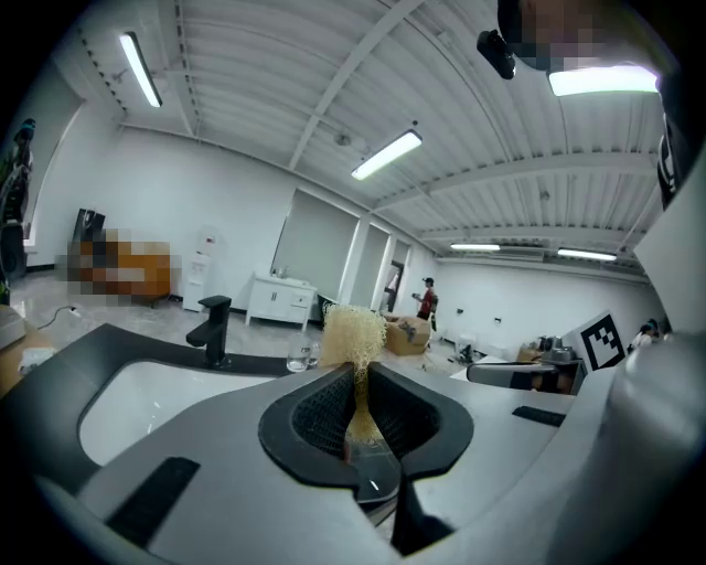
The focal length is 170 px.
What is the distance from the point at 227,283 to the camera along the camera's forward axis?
2.475 meters

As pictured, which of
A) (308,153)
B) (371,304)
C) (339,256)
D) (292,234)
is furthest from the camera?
(371,304)

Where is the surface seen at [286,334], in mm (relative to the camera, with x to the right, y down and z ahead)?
(-1148, 842, 2455)

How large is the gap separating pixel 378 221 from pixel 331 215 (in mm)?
1266

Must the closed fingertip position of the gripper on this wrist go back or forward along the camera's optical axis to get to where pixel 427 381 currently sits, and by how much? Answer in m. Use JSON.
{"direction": "back", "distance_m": 0.034}

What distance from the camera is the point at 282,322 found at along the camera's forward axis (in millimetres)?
2927

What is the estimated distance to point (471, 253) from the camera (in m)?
4.512

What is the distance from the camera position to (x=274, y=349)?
1910mm

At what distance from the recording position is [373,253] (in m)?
4.173

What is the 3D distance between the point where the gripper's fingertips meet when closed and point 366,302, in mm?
4200

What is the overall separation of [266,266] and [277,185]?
1.532 m

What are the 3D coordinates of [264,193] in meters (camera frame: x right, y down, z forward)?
(-1.726, -1.606, 2.607)

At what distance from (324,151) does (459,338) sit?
15.593 ft

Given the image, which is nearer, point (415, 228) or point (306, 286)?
point (306, 286)

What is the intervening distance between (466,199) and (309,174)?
286.6cm

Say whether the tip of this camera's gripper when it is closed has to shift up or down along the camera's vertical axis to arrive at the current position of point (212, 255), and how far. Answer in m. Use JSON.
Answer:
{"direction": "up", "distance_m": 0.471}

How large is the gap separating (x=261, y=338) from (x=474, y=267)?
18.430 ft

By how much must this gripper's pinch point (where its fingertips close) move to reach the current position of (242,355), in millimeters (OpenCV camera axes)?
(-363, 172, 314)

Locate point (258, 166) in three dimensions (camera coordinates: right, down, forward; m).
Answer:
(-1.839, -2.125, 2.440)

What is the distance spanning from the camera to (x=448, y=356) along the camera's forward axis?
330.2 cm

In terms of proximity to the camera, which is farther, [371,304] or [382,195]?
[371,304]

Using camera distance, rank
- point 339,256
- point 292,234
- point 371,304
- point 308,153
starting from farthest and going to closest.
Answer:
point 371,304
point 339,256
point 292,234
point 308,153

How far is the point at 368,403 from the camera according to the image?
0.094m

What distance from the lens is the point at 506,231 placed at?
8.805ft

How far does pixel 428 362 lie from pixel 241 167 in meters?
4.931

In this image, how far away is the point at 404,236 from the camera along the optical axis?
4571mm

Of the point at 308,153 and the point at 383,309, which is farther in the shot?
the point at 383,309
